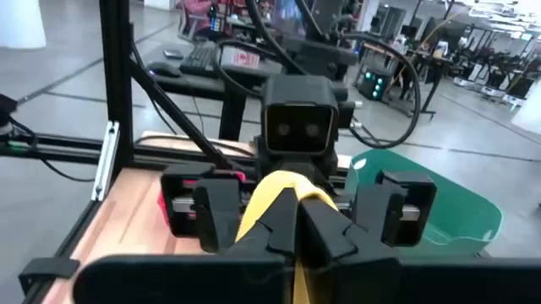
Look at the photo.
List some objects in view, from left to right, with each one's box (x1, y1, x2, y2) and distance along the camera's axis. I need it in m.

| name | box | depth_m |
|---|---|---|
| black computer mouse | [146, 62, 181, 78] | 0.985 |
| black smartphone | [163, 48, 184, 60] | 1.206 |
| office chair | [177, 0, 206, 41] | 3.630 |
| black keyboard | [180, 43, 218, 79] | 1.110 |
| black computer tower | [358, 68, 391, 101] | 5.024 |
| computer monitor | [401, 25, 418, 39] | 4.516 |

